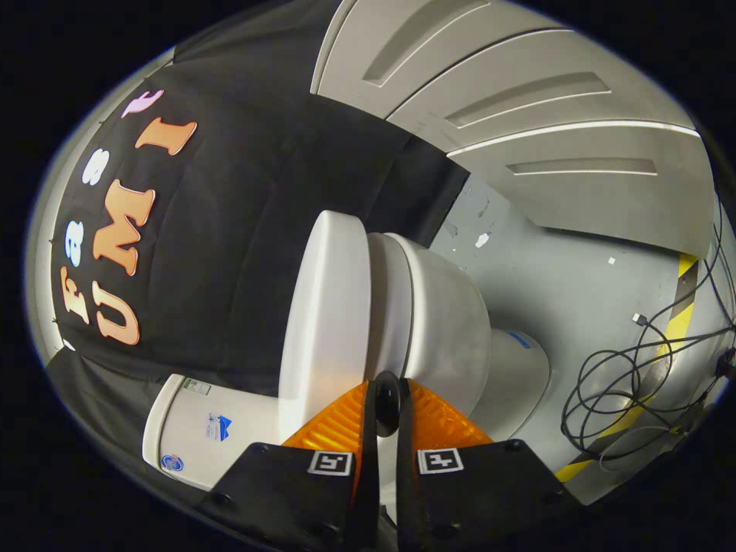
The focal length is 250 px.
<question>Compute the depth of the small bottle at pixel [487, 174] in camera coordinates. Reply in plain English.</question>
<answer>This image doesn't seem to have a small bottle in it.</answer>
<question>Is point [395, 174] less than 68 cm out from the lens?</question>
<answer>No</answer>
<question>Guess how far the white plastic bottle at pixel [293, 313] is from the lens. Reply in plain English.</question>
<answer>I can't find the white plastic bottle in this picture.</answer>
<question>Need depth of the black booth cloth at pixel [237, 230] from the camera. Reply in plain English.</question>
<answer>It's roughly 77.6 cm from the lens.</answer>
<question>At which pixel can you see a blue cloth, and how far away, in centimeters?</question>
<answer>I can't answer that: there isn't a blue cloth in the photo.</answer>
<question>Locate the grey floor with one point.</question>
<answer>[566, 291]</answer>
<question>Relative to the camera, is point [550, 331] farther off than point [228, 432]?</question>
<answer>Yes</answer>
